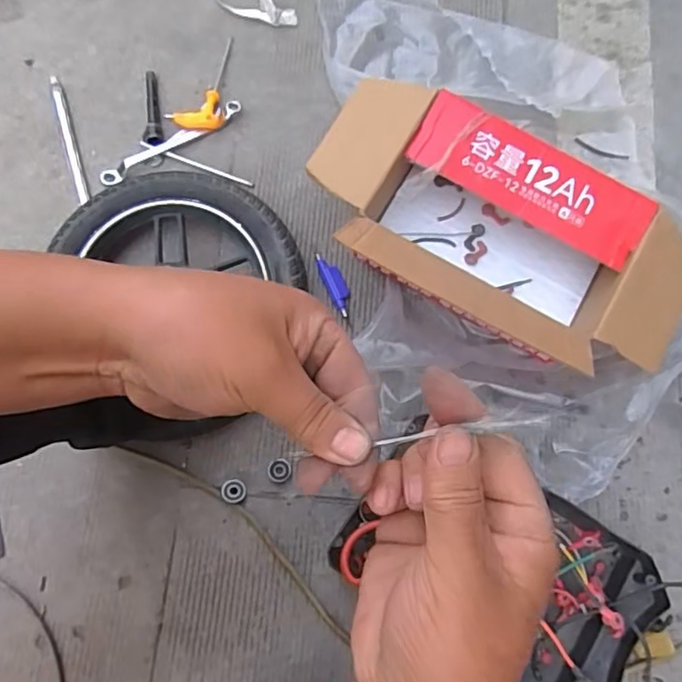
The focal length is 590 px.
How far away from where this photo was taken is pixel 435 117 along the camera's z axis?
76.9 cm

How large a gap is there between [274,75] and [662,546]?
0.91 m

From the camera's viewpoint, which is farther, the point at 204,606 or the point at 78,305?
the point at 204,606

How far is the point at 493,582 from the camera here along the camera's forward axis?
0.21 metres

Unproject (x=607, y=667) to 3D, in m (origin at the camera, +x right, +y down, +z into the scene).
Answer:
(0.309, 0.379, 0.653)

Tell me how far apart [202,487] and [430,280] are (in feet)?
1.32

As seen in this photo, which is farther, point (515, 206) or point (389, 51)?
point (389, 51)

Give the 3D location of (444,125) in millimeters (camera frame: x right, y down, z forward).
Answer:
(134, -276, 770)

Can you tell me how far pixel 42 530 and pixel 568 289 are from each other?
30.80 inches

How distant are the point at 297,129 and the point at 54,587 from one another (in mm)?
724

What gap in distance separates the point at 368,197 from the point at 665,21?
0.68 metres

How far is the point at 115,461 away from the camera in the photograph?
2.572 ft

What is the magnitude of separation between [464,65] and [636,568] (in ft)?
2.55

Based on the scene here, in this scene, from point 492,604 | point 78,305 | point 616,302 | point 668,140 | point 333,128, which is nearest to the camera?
point 492,604

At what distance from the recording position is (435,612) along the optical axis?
204mm

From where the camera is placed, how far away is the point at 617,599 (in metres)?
0.68

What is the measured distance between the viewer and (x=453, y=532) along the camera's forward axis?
8.32 inches

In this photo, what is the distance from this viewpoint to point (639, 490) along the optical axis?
0.77 m

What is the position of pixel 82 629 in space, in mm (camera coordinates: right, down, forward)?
(-319, 357, 724)

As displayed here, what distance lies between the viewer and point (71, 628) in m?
0.72

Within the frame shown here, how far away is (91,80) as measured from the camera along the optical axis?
38.05 inches

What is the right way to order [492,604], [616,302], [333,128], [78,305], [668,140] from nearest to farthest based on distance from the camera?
[492,604] → [78,305] → [616,302] → [333,128] → [668,140]

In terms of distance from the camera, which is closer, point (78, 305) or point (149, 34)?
point (78, 305)
